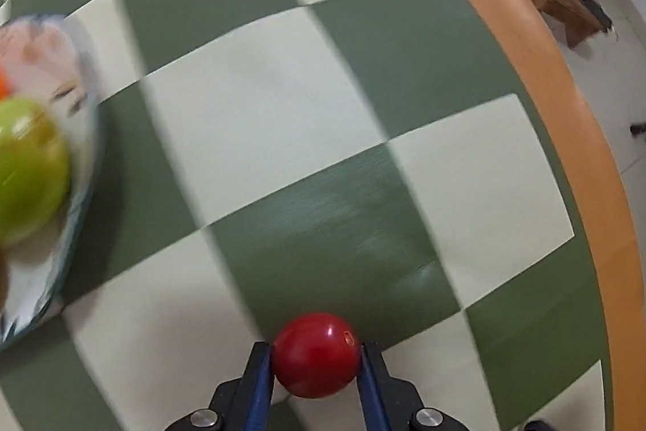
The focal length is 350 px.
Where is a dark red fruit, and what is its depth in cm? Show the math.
Position in the image: (317, 350)
Edges: (271, 355), (360, 355)
Span in the image = 360 − 271 = 89 px
Physical span ≈ 2.9 cm
Distance = focal length × physical span / span in the image = 350 × 2.9 / 89 = 11.4 cm
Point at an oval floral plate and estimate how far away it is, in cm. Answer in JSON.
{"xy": [26, 270], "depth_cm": 11.7}
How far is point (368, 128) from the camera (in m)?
0.132
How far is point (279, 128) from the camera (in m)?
0.131
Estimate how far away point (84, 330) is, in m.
0.131
